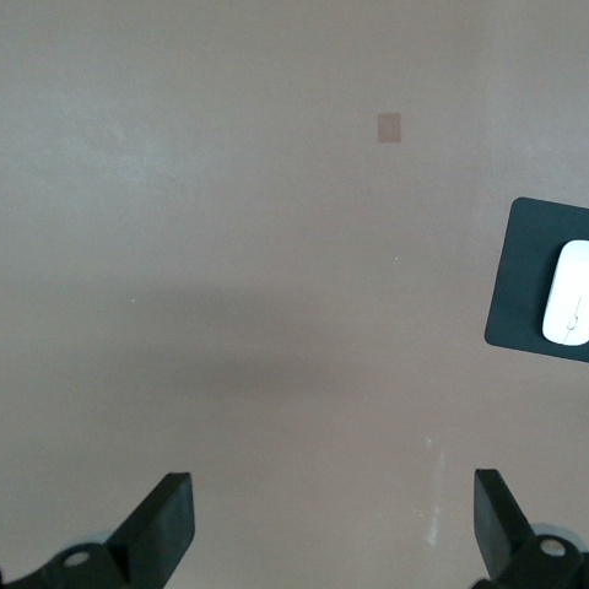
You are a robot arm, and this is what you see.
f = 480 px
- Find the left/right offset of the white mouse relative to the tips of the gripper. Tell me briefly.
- About 0.235 metres right, I think.
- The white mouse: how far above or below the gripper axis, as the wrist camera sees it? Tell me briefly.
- The white mouse is 0.065 metres up.
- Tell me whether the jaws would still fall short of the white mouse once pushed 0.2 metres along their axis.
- yes
